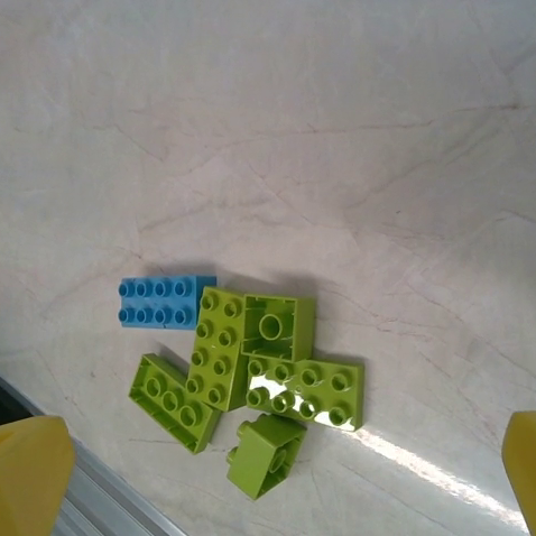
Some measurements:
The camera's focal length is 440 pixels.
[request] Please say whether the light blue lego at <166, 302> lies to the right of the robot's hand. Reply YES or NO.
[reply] NO
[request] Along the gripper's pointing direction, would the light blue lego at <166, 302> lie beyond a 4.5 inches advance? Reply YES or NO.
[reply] YES
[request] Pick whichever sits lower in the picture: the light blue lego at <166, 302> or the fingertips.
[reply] the fingertips
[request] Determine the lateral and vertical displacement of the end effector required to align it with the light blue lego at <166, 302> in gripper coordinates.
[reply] left by 2.7 inches, down by 2.4 inches
